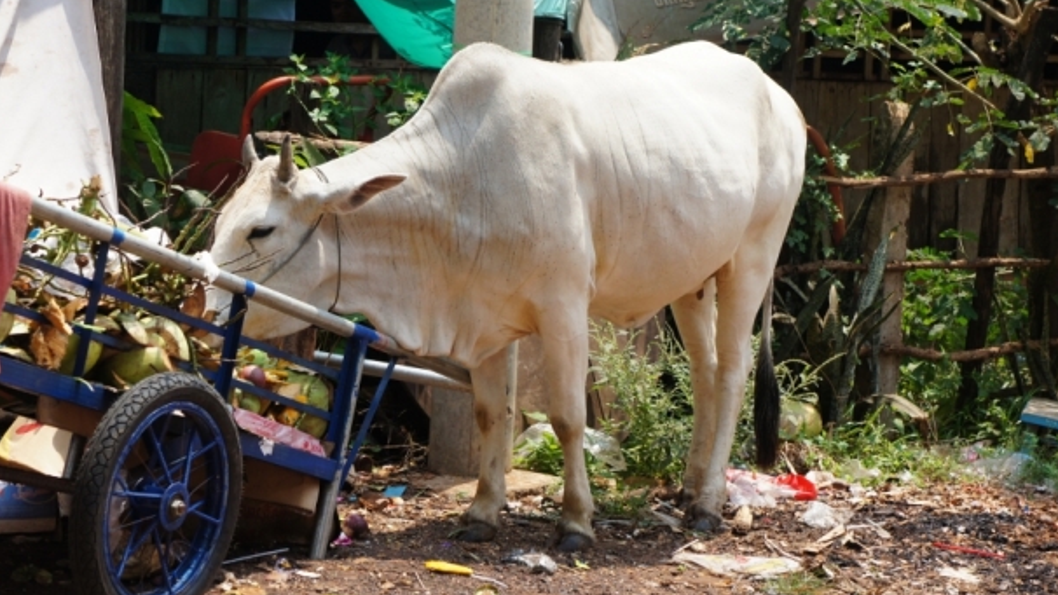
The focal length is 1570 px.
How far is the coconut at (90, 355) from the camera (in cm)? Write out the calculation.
Opposite edges: (76, 330), (62, 374)
Physical size ~ 12.5 cm
Size in the image = sqrt((76 - 62)**2 + (374 - 330)**2) = 46 px
Depth = focal length * physical size / size in the image = 1570 * 12.5 / 46 = 426.6 cm
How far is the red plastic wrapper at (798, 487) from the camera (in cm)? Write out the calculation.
Opposite edges: (783, 473), (814, 499)
Physical size ~ 17.6 cm
Size in the image = sqrt((814 - 783)**2 + (499 - 473)**2) = 40 px
Depth = focal length * physical size / size in the image = 1570 * 17.6 / 40 = 690.8 cm
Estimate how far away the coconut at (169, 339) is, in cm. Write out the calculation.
Opposite edges: (148, 316), (189, 360)
Physical size ~ 17.7 cm
Size in the image = sqrt((189 - 148)**2 + (360 - 316)**2) = 60 px
Depth = focal length * physical size / size in the image = 1570 * 17.7 / 60 = 463.1 cm
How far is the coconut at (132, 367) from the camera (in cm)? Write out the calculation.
Opposite edges: (101, 378), (166, 352)
Physical size ~ 19.6 cm
Size in the image = sqrt((166 - 101)**2 + (378 - 352)**2) = 70 px
Depth = focal length * physical size / size in the image = 1570 * 19.6 / 70 = 439.6 cm
